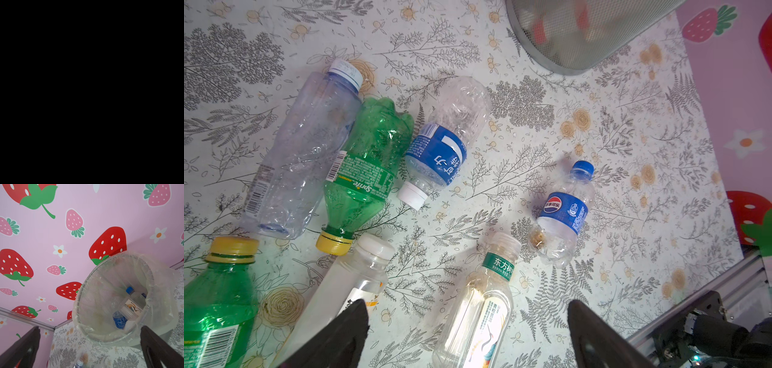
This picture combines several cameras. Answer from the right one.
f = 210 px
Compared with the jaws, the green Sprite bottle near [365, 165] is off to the left.
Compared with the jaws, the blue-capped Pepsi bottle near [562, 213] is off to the right.
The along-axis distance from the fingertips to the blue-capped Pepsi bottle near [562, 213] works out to 175 mm.
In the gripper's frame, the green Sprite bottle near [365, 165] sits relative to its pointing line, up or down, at 19 mm up.
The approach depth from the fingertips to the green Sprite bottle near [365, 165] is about 134 mm.
